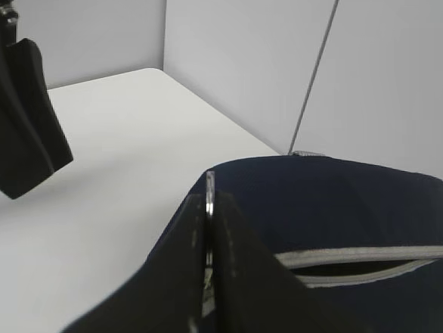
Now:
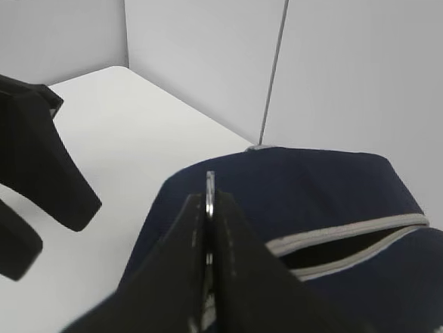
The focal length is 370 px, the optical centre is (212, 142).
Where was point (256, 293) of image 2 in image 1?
on the gripper
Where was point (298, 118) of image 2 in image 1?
[330, 132]
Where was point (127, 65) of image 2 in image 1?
[161, 68]
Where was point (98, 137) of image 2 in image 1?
[129, 134]
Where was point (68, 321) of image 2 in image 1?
[88, 308]
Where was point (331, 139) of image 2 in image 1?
[363, 156]
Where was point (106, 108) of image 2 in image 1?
[139, 107]
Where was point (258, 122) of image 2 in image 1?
[288, 134]
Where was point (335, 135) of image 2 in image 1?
[368, 152]
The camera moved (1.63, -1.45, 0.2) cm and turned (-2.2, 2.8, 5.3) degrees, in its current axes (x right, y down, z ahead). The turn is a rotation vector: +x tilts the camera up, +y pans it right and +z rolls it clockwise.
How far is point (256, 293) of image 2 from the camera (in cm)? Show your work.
Same point in image 1: it moves with the camera, so can't triangulate
Depth by eye ≈ 6.8 cm
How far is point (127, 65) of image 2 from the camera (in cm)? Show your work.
Same point in image 1: (161, 68)
Lens distortion: small
Without the rotation = (161, 68) rotated by (2.2, -2.8, -5.3) degrees = (135, 58)
Shift in x = 135 − 127 = 8 px, too small to triangulate
Depth by eye ≈ 87.3 cm
